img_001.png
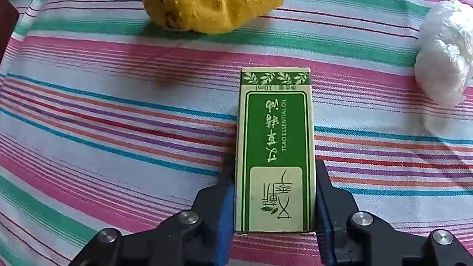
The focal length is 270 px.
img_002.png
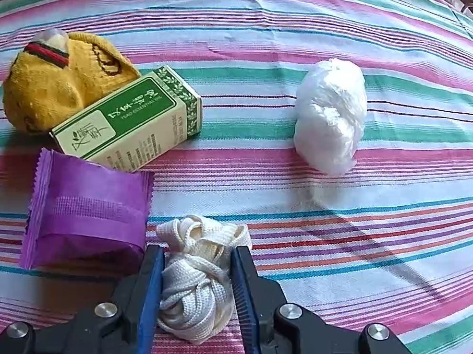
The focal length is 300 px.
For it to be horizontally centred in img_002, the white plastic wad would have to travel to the left.
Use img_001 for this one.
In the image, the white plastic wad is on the right.
